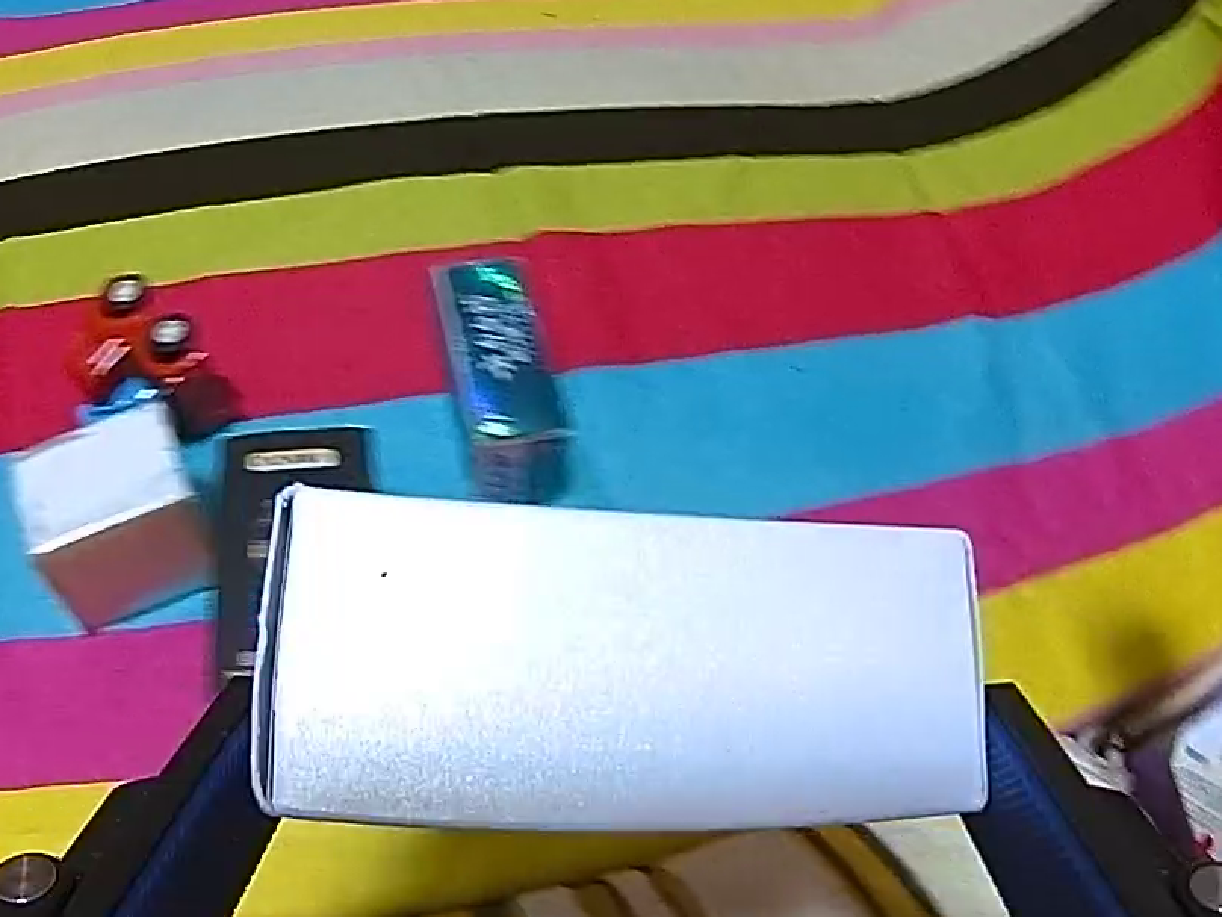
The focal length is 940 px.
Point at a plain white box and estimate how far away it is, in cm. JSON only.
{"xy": [454, 665], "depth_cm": 9.4}
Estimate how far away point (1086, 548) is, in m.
0.276
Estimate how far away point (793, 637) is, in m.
0.101
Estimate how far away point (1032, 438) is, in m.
0.304
